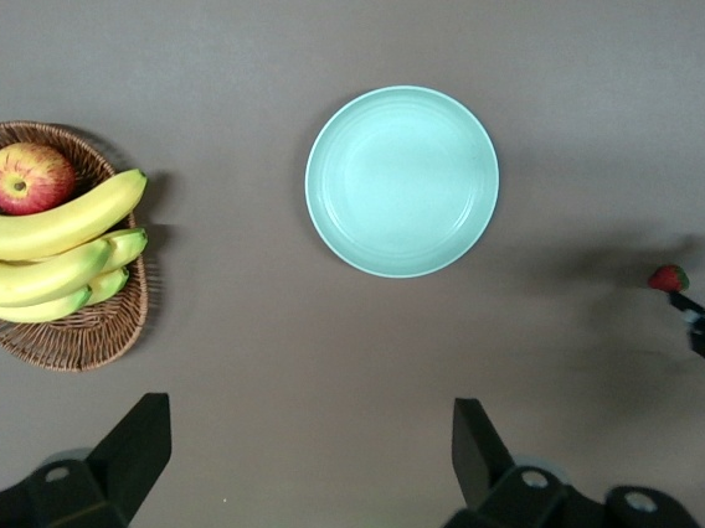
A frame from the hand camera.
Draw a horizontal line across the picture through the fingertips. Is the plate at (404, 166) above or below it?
Above.
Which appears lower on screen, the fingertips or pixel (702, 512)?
Pixel (702, 512).
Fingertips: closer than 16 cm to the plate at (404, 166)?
Nope.
